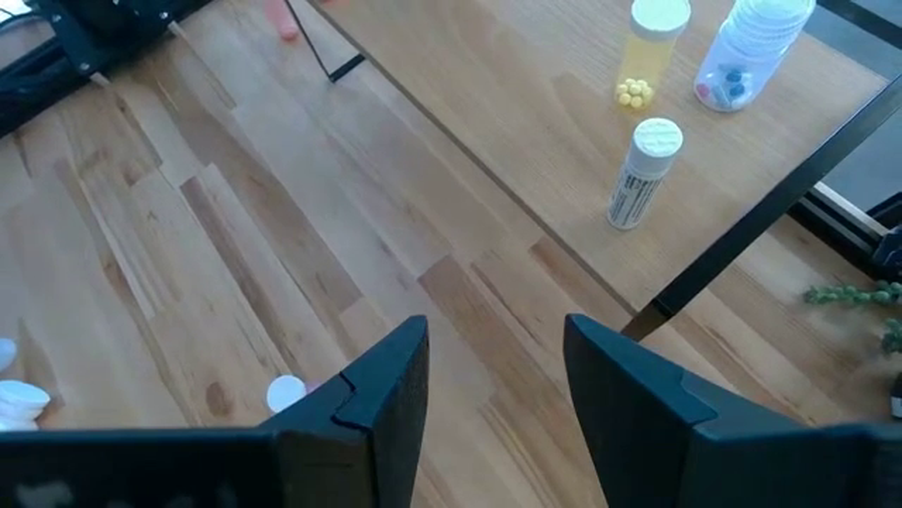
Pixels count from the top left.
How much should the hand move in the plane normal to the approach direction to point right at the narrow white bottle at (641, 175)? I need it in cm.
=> Right by 6.5 centimetres; up by 2.0 centimetres
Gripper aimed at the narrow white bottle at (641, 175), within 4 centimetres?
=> Nope
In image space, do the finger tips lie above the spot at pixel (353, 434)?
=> Yep
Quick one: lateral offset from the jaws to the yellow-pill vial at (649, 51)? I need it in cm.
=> Right by 8.2 centimetres
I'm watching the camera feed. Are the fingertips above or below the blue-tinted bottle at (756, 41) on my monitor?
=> Below
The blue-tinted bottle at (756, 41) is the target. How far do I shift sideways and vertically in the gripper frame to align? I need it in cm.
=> Right by 12.9 centimetres; up by 7.5 centimetres
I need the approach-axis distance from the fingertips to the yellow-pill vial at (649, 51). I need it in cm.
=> Around 15.0 centimetres
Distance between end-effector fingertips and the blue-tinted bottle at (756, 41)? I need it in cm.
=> Around 20.5 centimetres
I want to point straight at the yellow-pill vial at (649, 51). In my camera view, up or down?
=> Up
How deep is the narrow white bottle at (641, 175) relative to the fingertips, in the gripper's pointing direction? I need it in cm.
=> Around 9.4 centimetres
